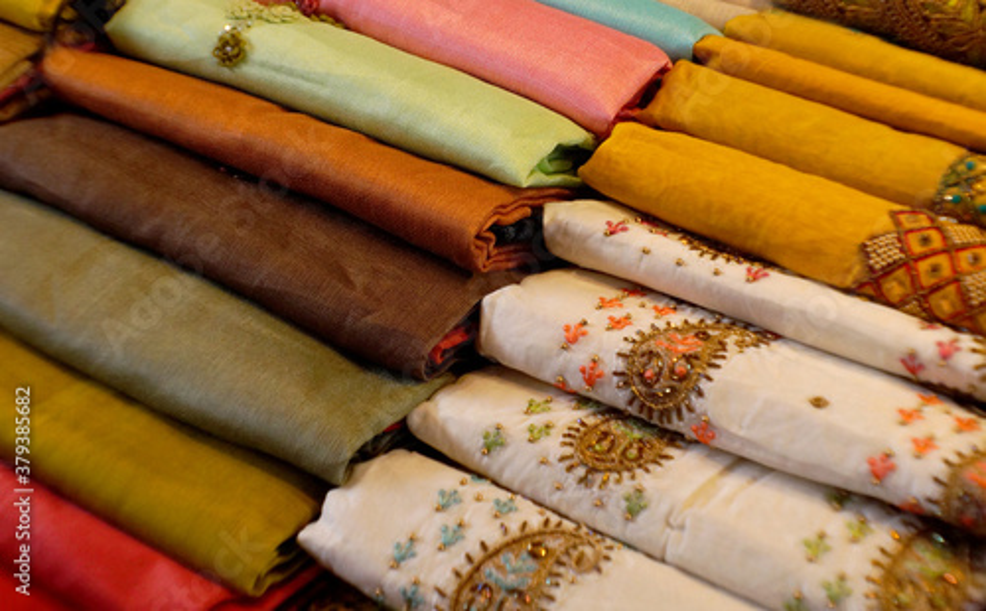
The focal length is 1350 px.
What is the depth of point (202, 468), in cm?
77.0
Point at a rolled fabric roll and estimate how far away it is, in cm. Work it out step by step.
Location: (308, 156)
Endpoints: (44, 62), (529, 243)
Span in the image = √((529 - 44)² + (243 - 62)²) = 518 px
Actual span ≈ 32.0 cm
Distance from the camera = focal length · actual span / span in the image = 1350 · 32.0 / 518 = 83.4 cm
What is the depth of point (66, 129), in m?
0.920
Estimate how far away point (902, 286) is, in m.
0.720
